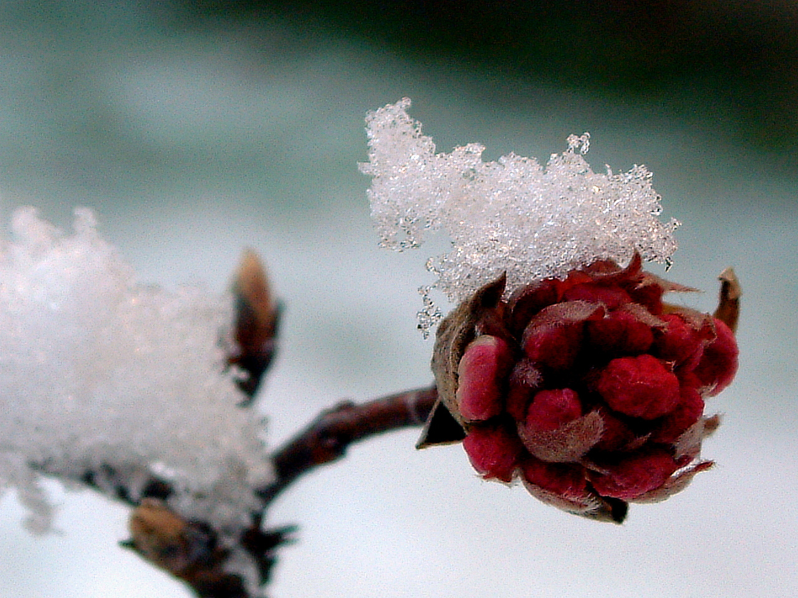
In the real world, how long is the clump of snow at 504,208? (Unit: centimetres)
around 1.2 centimetres

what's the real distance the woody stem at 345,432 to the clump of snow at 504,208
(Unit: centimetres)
around 1.5 centimetres

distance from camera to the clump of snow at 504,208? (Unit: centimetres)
around 4.1 centimetres

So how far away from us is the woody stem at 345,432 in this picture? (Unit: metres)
around 0.051 metres

